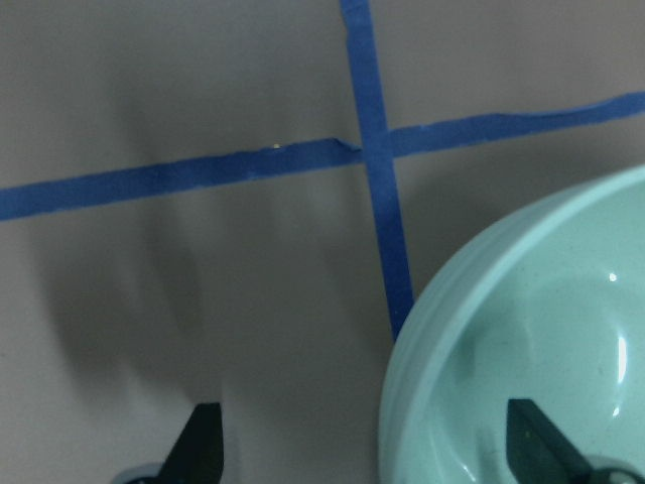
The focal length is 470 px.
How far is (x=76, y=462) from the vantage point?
0.15 meters

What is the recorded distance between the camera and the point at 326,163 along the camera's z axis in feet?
0.52

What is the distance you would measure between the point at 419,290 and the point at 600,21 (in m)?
0.12

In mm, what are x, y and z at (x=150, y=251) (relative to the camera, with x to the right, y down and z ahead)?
(-57, 2, 153)

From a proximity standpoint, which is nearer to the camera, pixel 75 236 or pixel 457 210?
pixel 75 236

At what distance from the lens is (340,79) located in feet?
0.52

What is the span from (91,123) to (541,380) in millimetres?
176

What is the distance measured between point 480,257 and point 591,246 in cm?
4.2

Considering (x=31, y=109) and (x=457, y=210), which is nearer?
(x=31, y=109)

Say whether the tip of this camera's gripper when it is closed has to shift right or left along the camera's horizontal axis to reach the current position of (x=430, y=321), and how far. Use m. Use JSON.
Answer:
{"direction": "right", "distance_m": 0.023}

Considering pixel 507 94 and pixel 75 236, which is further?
pixel 507 94

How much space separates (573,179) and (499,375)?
0.258 feet

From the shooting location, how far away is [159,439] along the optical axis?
0.16m

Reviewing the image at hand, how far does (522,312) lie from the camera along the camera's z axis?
0.17 metres

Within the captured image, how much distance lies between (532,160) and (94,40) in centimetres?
15.4

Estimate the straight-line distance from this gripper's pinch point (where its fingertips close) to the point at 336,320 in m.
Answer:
0.03

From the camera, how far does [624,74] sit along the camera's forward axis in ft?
0.58

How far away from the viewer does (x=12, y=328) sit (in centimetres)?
14.7

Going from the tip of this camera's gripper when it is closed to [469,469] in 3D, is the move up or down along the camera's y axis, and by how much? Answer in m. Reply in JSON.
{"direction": "down", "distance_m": 0.022}

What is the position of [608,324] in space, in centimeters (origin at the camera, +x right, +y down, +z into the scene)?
(10.4, 2.9, 17.1)

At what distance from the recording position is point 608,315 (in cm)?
17.0

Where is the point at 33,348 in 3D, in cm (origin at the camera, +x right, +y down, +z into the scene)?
(-9.3, 3.3, 14.9)

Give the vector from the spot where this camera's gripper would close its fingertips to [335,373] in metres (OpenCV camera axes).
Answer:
(-0.009, -0.011, 0.006)

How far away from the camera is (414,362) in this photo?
15.3cm

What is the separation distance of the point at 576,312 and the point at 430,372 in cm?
6.3
